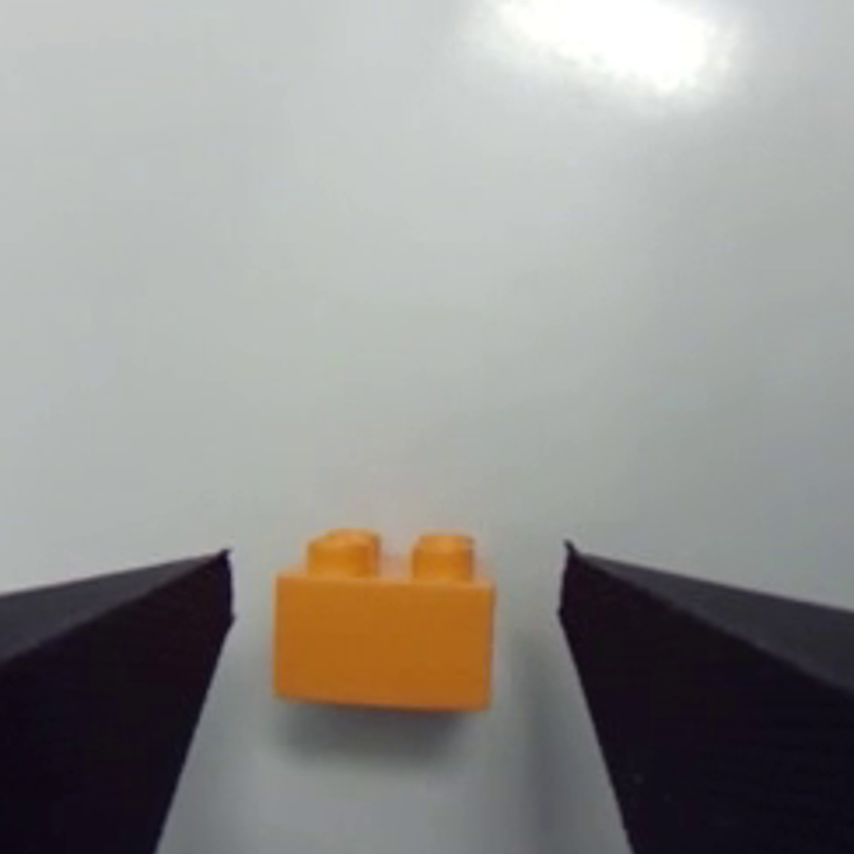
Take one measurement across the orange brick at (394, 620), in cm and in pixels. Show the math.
Physical size ≈ 3.3 cm
Edge pixels: (273, 616), (490, 624)
Size in the image = √((490 - 273)² + (624 - 616)²) = 217 px
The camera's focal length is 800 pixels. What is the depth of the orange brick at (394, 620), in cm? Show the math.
Depth = focal length · physical size / size in the image = 800 · 3.3 / 217 = 12.2 cm
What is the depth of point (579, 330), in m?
0.14
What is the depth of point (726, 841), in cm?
6.9
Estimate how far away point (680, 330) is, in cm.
13.9
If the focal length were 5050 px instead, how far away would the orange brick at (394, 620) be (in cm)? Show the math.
Depth = focal length · physical size / size in the image = 5050 · 3.3 / 217 = 76.8 cm
